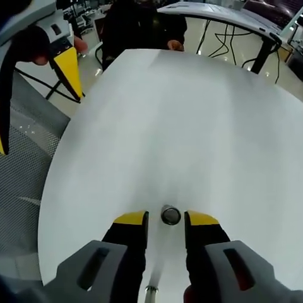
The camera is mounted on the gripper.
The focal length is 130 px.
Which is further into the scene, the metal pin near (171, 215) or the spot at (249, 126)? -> The spot at (249, 126) is farther.
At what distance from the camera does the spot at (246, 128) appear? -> 0.179m, roughly.
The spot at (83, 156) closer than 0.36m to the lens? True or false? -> true
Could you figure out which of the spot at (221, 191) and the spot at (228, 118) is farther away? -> The spot at (228, 118).
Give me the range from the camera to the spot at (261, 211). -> It's roughly 0.128m from the lens.
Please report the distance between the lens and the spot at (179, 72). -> Roughly 0.239m.
